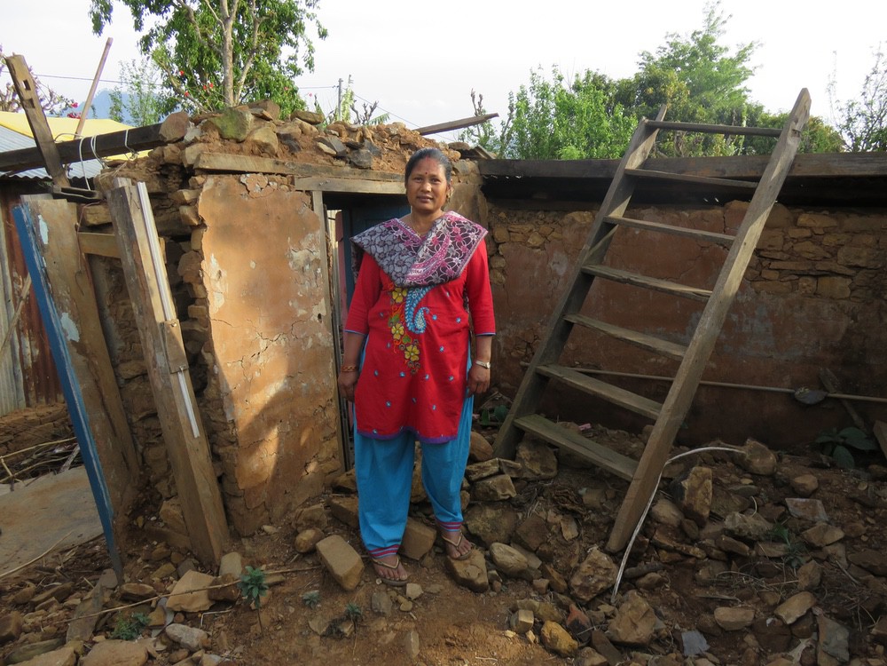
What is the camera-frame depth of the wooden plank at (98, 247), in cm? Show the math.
Opposite edges: (79, 244), (118, 246)
True size across the line of sight ≈ 16.8 cm
Size in pixels = √((118 − 79)² + (246 − 244)²) = 39 px
Focal length ≈ 590 px
Distance = focal length × true size / size in pixels = 590 × 16.8 / 39 = 254.2 cm
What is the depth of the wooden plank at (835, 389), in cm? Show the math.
Opposite edges: (821, 368), (865, 431)
True size across the line of sight ≈ 44.4 cm
Size in pixels = √((865 − 821)² + (431 − 368)²) = 77 px
Distance = focal length × true size / size in pixels = 590 × 44.4 / 77 = 340.2 cm
